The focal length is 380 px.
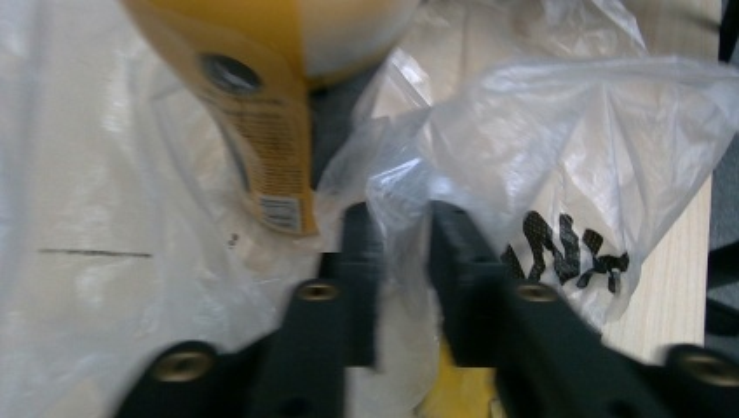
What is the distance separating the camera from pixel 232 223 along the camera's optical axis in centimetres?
17.0

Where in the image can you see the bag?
[410,185]

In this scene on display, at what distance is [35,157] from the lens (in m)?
0.169

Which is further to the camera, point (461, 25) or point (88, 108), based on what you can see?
point (461, 25)

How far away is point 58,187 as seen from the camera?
16.6 centimetres

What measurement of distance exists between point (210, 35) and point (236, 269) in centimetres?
11.6

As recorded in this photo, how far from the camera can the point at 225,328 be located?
0.157m

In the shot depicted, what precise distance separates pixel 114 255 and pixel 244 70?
0.422ft

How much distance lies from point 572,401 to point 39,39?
0.860 ft

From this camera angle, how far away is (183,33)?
0.224ft

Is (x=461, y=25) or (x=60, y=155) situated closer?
(x=60, y=155)

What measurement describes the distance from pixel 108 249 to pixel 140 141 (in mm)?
52

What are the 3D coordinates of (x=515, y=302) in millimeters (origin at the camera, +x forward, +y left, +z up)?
(69, -27, -17)

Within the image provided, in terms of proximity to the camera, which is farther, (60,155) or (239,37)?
(60,155)

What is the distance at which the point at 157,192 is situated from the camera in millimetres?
170

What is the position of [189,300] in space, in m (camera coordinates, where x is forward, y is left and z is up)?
(0.159, 0.076, -0.038)

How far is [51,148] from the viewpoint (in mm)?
171

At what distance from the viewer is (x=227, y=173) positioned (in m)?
0.177
